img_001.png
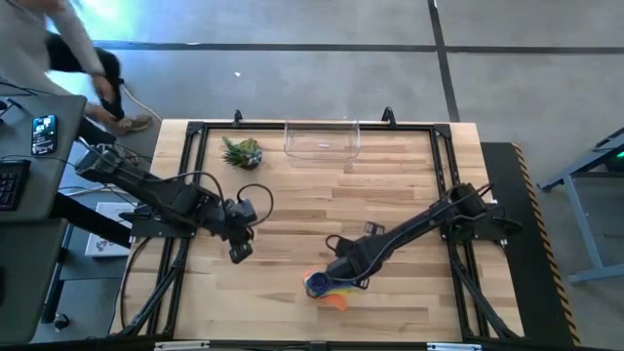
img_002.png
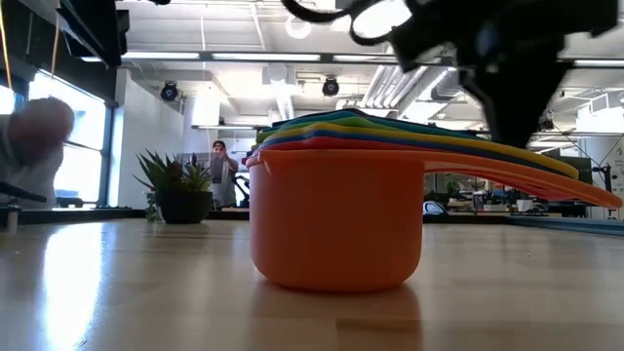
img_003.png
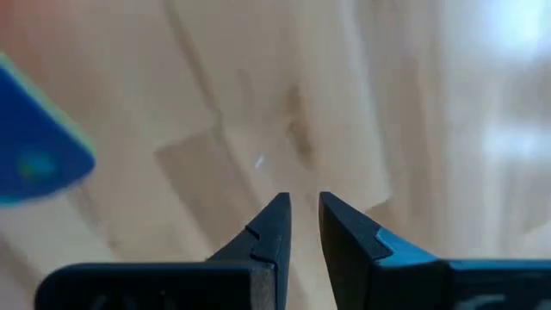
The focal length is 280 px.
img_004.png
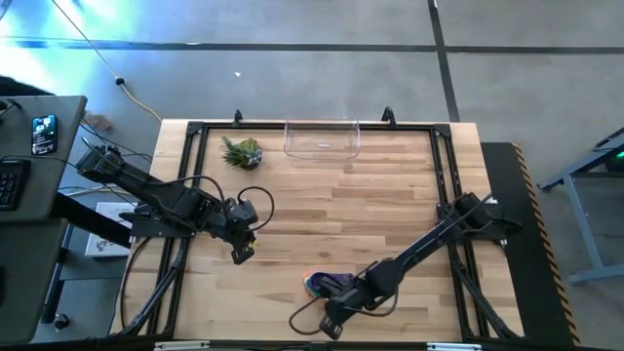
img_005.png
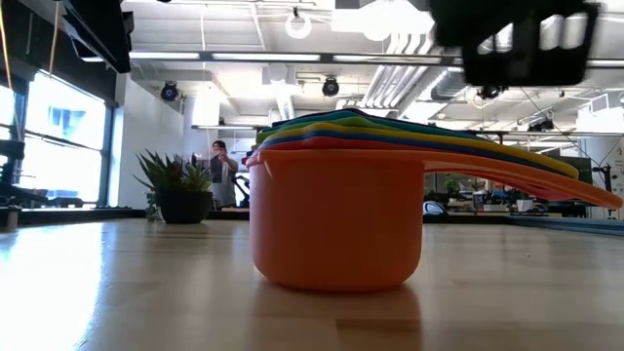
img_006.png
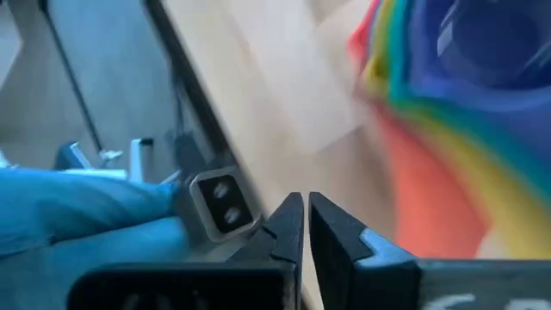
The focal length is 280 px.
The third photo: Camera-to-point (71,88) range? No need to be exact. 0.13 m
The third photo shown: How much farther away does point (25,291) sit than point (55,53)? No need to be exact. 0.04 m
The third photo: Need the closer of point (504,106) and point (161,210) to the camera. Point (161,210)
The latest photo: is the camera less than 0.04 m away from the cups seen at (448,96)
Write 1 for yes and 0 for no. 0
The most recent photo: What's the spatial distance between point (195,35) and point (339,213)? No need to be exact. 0.21 m
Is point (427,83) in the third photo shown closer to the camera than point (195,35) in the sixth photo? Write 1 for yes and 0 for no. 1
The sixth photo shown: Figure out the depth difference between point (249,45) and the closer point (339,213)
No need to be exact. 0.12 m
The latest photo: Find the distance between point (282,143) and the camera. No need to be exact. 0.20 m
